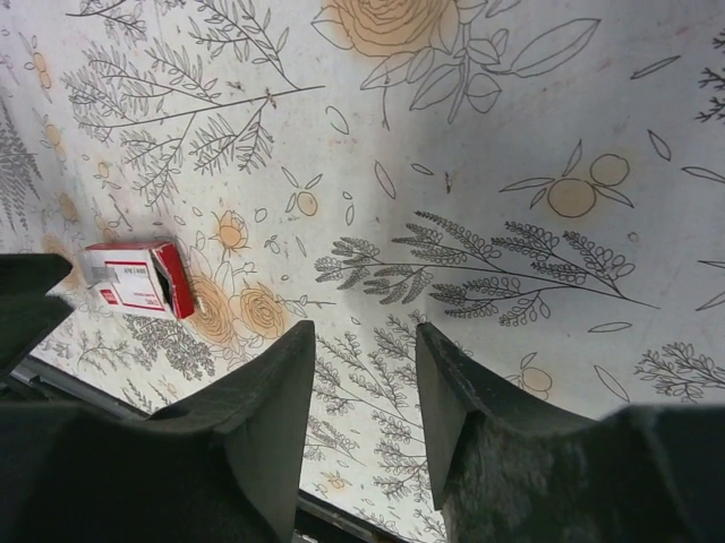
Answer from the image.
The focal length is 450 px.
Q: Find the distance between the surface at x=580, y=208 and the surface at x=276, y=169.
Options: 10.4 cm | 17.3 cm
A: 10.4 cm
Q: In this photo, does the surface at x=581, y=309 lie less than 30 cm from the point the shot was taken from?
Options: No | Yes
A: Yes
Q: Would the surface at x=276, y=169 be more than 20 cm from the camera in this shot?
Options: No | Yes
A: No
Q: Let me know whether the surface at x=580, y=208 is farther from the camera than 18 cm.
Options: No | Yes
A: No
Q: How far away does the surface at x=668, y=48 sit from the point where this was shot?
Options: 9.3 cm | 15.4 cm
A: 9.3 cm
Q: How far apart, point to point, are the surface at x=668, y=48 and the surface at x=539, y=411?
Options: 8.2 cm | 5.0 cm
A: 8.2 cm
